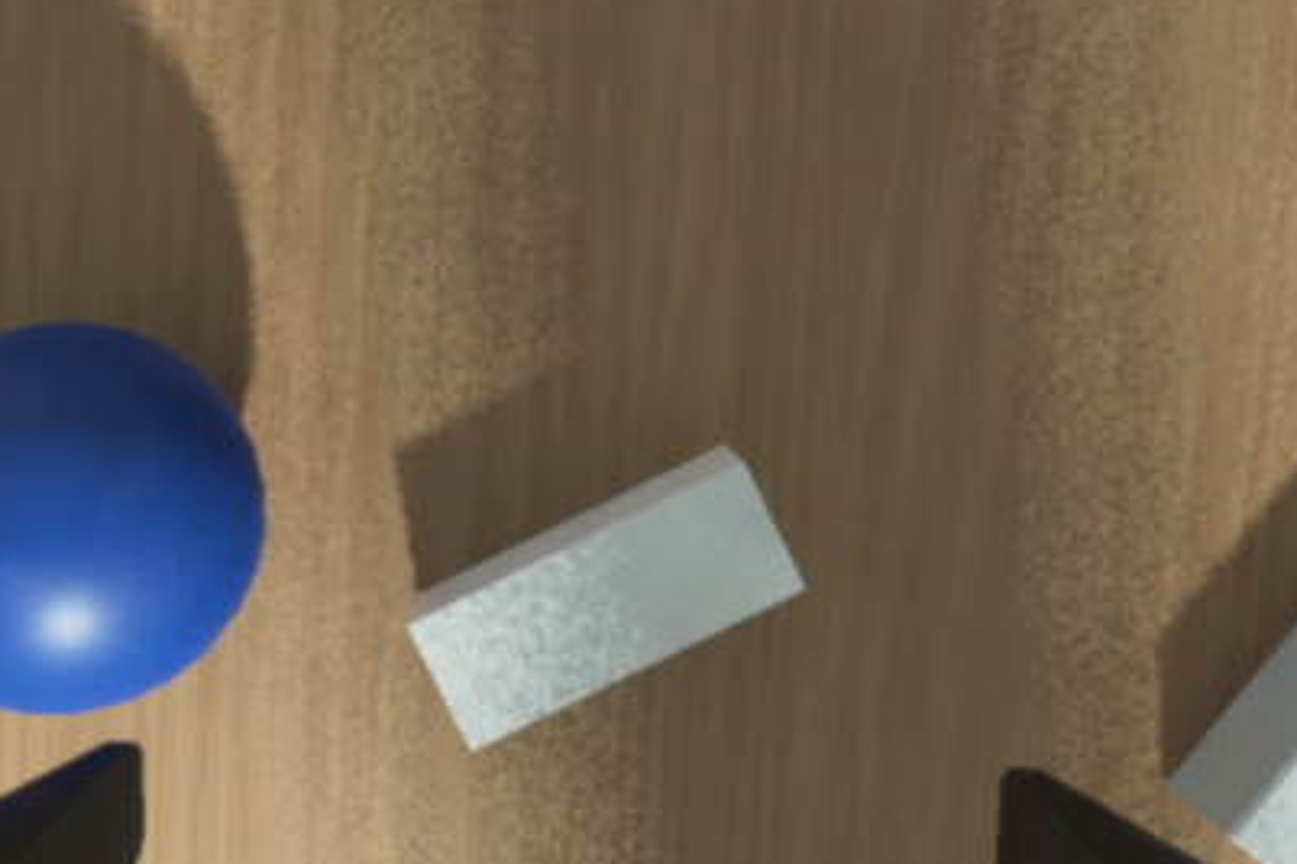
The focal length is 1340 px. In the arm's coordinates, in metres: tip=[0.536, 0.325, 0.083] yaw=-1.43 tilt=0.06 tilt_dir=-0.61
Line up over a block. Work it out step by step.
Block: at (603, 597)
Where the gripper would land: (554, 648)
Offset right in the picture ≈ 0.007 m
Offset up in the picture ≈ 0.008 m
Picture right, in the arm's axes = (cos(yaw), sin(yaw)) = (cos(-1.43), sin(-1.43)) = (0.140, -0.990)
Picture up, in the arm's axes = (-sin(yaw), cos(yaw)) = (0.990, 0.140)
Move = offset right × picture right + offset up × picture up = 0.007 × (0.140, -0.990) + 0.008 × (0.990, 0.140) = (0.009, -0.006) m
New position = tip + move = (0.536, 0.325) + (0.009, -0.006) = (0.545, 0.319) m
Distance to move = √(0.009² + (-0.006)²) = 0.011 m
Lined up already (within 0.02 m)? 0.011 < 0.02, so yes
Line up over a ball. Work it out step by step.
Ball: at (59, 519)
Where the gripper would land: (554, 648)
Offset right in the picture ≈ -0.059 m
Offset up in the picture ≈ 0.025 m
Picture right, in the arm's axes = (cos(yaw), sin(yaw)) = (cos(-1.43), sin(-1.43)) = (0.140, -0.990)
Picture up, in the arm's axes = (-sin(yaw), cos(yaw)) = (0.990, 0.140)
Move = offset right × picture right + offset up × picture up = -0.059 × (0.140, -0.990) + 0.025 × (0.990, 0.140) = (0.016, 0.062) m
New position = tip + move = (0.536, 0.325) + (0.016, 0.062) = (0.552, 0.387) m
Distance to move = √(0.016² + 0.062²) = 0.064 m
Lined up already (within 0.02 m)? 0.064 ≥ 0.02, so no
